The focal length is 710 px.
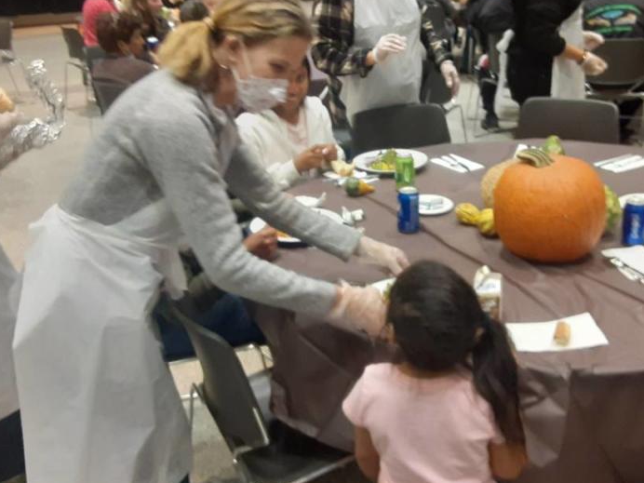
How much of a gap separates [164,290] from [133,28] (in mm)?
3369

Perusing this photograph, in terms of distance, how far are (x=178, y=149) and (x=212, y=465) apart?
1534 millimetres

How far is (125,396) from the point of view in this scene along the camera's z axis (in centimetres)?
169

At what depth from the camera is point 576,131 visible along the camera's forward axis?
3234mm

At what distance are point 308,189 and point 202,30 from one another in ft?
3.48

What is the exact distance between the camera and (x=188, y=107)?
1.47m

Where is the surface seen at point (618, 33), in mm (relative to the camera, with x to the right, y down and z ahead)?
(2151, -1514, 4991)

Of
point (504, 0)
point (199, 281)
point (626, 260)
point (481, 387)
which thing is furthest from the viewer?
point (504, 0)

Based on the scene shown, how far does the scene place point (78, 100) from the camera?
8225mm

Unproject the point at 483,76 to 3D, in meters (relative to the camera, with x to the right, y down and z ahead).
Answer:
(1.45, -1.48, 6.27)

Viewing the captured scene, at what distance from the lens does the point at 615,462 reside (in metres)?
1.55

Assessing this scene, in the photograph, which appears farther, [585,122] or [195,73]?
[585,122]

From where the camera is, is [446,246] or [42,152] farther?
[42,152]

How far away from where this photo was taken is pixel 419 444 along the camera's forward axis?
1.41 m

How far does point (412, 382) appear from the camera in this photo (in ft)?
4.60

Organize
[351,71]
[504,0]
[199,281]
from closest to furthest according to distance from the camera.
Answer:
[199,281]
[351,71]
[504,0]

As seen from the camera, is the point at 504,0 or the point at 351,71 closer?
the point at 351,71

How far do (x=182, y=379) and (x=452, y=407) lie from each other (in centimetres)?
199

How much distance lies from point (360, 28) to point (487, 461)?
2.28 m

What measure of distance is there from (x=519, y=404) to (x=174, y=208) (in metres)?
0.83

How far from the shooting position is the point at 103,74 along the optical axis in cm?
450

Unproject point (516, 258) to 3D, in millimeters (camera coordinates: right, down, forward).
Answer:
(530, 46, 1911)

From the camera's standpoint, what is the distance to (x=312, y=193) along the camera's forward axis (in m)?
2.49
